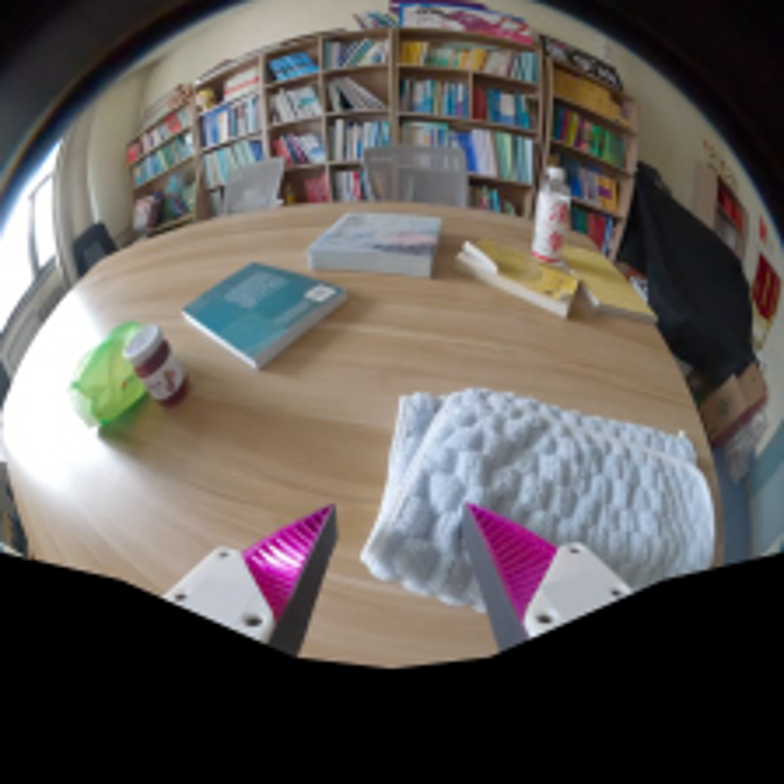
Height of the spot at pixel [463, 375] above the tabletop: 0.000 m.
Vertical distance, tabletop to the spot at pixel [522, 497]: 0.043 m.
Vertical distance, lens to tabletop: 0.244 m.
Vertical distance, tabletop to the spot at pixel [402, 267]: 0.016 m.
